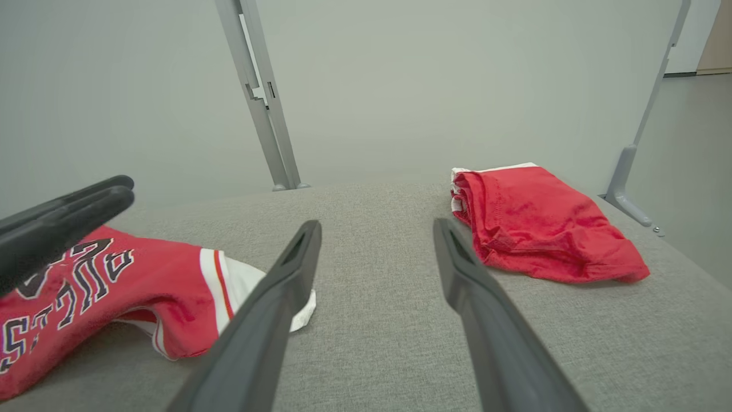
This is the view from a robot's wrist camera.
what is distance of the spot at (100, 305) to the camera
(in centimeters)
21.9 cm
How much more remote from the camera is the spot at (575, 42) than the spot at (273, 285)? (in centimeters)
54.8 cm
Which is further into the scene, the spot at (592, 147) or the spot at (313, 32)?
the spot at (592, 147)
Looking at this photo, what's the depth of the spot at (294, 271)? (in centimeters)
8.2 cm
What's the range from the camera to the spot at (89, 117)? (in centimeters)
66.3 cm
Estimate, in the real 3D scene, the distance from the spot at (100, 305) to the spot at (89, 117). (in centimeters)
70.7 cm
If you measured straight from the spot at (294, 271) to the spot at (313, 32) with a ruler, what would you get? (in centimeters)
64.5 cm
